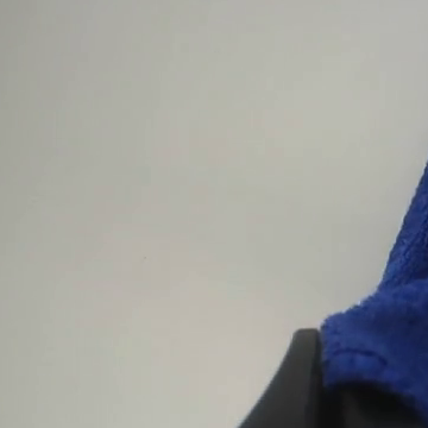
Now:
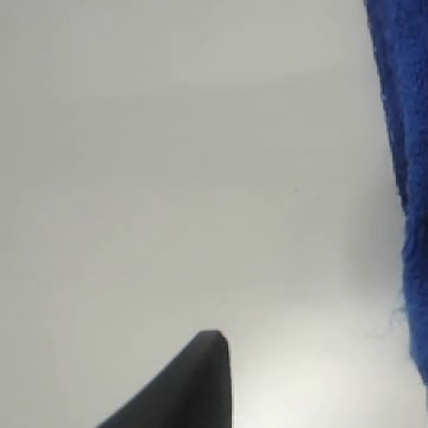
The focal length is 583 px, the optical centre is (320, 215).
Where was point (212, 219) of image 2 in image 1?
out of view
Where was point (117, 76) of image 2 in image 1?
[230, 383]
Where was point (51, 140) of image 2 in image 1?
[147, 395]
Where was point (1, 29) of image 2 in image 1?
[145, 282]
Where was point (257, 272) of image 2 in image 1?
out of view
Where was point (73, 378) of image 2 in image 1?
out of view
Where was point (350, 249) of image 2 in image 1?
out of view
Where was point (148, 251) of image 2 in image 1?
out of view
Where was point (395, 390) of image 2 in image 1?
out of view
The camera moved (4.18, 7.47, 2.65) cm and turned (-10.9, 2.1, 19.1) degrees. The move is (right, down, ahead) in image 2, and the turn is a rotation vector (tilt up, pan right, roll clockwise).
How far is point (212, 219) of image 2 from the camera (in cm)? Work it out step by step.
Same point in image 1: out of view, so can't triangulate
Depth by eye ≈ 18.8 cm
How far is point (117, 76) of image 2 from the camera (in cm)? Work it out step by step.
Same point in image 1: (230, 383)
Lens distortion: small
With the camera's turn undone = (230, 383) rotated by (10.9, -2.1, -19.1) degrees = (252, 293)
Parallax in y = 293 - 76 = 217 px
Pixels from centre = 293 - 215 = 78 px
Depth = (focal length * move down - pixels from centre * move ahead) / parallax = (583 * 7.47 - 78 * 2.65) / 217 = (4355.01 - 206.7) / 217 = 4148.31 / 217 = 19.1 cm
